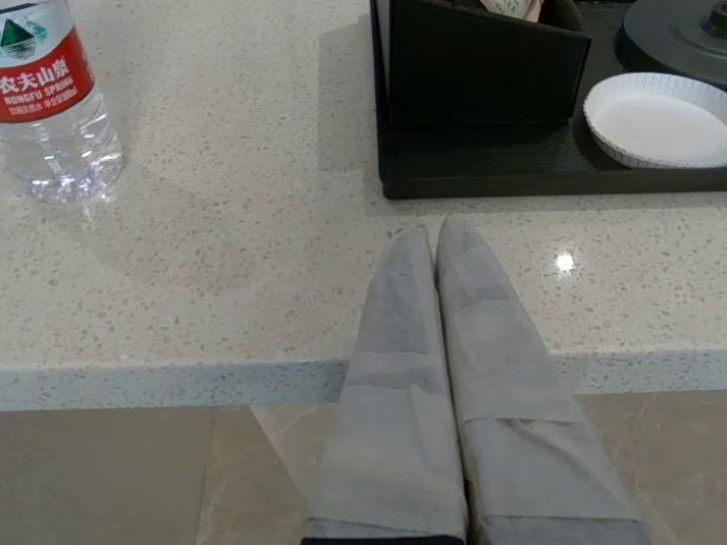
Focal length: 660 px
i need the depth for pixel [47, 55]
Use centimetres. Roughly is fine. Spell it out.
thirty-two centimetres

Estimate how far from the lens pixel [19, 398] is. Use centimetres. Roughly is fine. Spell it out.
thirty-three centimetres

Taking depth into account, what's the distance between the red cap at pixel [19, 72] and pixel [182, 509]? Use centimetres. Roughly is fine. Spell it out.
ninety-one centimetres

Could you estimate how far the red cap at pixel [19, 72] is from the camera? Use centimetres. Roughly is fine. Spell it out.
thirty-one centimetres

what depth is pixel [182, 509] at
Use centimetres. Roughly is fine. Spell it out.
one hundred seven centimetres

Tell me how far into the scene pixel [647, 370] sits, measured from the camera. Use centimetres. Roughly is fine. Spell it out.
thirty-two centimetres

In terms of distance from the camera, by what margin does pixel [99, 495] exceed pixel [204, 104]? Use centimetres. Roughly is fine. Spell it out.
twenty-nine centimetres

